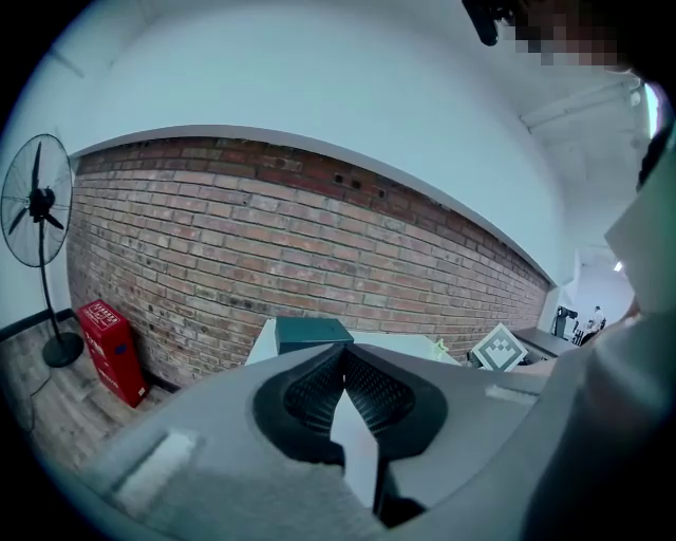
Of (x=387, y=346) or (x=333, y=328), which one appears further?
(x=387, y=346)

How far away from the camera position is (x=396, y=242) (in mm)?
678

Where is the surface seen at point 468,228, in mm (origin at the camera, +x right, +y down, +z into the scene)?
(736, -228, 750)

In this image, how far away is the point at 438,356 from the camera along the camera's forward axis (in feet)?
1.913

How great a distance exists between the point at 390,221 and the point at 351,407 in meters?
0.667

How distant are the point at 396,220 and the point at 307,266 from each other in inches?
16.97

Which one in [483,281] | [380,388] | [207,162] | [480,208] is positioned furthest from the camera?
[483,281]

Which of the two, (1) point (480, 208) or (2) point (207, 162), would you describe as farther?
(1) point (480, 208)

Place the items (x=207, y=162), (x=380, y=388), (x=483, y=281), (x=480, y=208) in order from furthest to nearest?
(x=483, y=281) → (x=480, y=208) → (x=207, y=162) → (x=380, y=388)

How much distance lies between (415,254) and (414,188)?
0.965ft

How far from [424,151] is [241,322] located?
1.023m

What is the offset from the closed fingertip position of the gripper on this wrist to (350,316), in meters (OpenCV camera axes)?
(0.040, 0.158, 0.576)

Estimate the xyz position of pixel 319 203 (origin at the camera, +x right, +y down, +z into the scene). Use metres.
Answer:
(-0.077, -0.256, 0.595)

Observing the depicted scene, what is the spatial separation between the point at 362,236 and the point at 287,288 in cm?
37.3

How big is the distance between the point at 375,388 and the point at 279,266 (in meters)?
0.594

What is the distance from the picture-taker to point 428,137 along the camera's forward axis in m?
0.489

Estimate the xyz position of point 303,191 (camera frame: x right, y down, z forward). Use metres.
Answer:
(-0.138, -0.300, 0.577)

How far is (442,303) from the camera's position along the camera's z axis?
78.1cm

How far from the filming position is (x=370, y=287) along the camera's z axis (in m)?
0.684

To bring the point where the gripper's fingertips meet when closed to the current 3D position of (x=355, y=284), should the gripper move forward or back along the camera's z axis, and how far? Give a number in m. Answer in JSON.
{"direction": "forward", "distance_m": 0.560}

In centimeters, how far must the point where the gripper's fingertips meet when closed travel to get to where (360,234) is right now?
57.4

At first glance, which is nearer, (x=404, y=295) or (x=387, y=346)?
(x=387, y=346)

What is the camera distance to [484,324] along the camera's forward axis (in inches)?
35.80

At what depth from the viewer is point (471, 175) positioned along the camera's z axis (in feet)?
1.812

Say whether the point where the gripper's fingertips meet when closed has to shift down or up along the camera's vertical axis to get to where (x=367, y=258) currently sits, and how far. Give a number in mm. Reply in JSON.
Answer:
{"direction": "up", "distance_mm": 97}

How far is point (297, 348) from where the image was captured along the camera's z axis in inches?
16.46

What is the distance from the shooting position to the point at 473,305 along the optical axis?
845 mm
